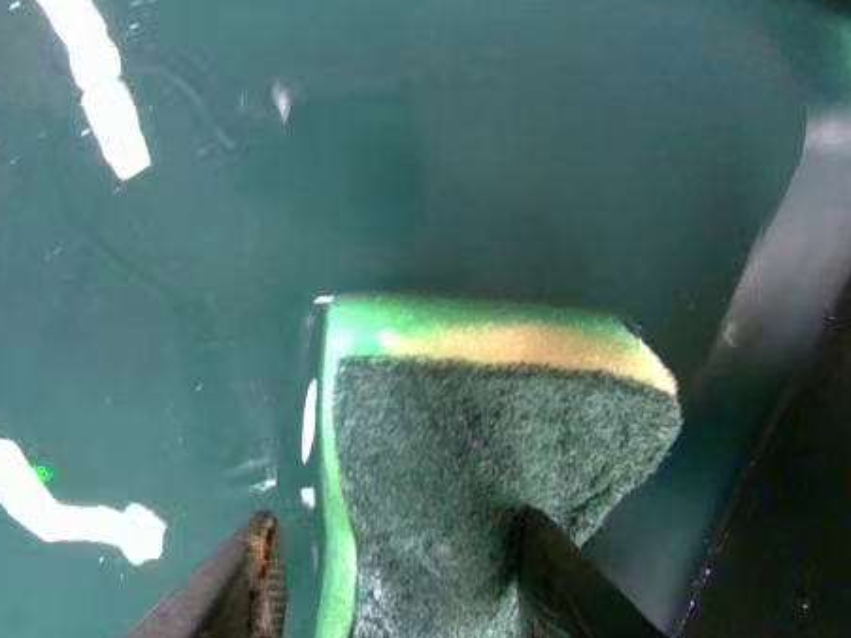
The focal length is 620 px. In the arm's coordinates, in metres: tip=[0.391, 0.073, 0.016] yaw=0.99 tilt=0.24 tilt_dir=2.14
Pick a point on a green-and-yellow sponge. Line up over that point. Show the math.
Green-and-yellow sponge: pixel (495, 455)
Spot straight below the gripper: (394, 543)
Error right in the image ≈ 0.014 m
Error up in the image ≈ 0.017 m
Image right, in the arm's axes = (cos(yaw), sin(yaw)) = (cos(0.99), sin(0.99)) = (0.549, 0.836)
Image up, in the arm's axes = (-sin(yaw), cos(yaw)) = (-0.836, 0.549)
Move = error right × image right + error up × image up = 0.014 × (0.549, 0.836) + 0.017 × (-0.836, 0.549) = (-0.007, 0.021) m
New position = tip + move = (0.391, 0.073) + (-0.007, 0.021) = (0.384, 0.094) m
Length of the move = √((-0.007)² + 0.021²) = 0.022 m
Already lined up (within 0.02 m)? 0.022 ≥ 0.02, so no
